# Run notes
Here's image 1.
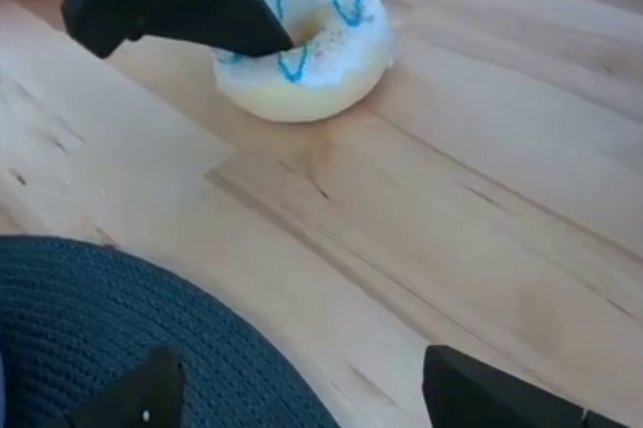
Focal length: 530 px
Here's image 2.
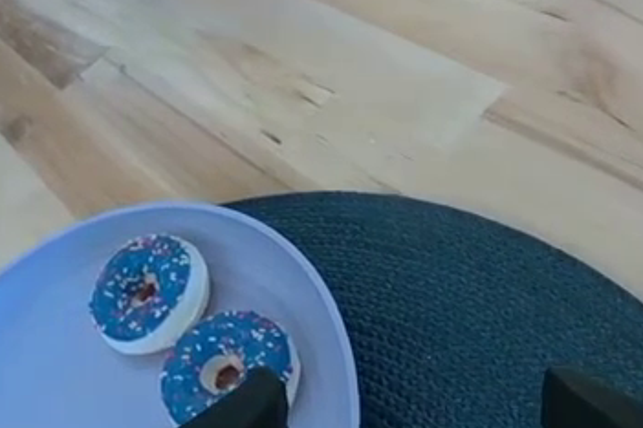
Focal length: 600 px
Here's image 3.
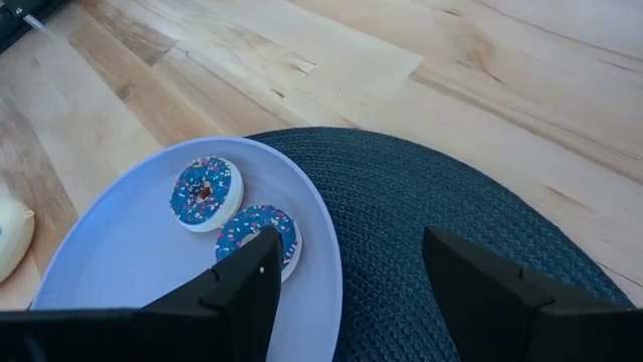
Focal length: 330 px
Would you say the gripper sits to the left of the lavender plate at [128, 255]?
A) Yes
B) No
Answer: B
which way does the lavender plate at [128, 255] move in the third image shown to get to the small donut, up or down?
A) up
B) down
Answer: A
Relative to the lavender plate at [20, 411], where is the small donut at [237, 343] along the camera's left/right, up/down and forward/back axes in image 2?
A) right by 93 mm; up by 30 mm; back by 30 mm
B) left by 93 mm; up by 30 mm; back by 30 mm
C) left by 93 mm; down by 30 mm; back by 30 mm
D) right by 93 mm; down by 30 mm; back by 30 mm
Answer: A
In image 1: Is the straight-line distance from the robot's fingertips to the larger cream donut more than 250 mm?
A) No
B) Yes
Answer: A
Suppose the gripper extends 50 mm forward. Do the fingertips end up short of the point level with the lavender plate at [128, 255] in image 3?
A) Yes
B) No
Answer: A
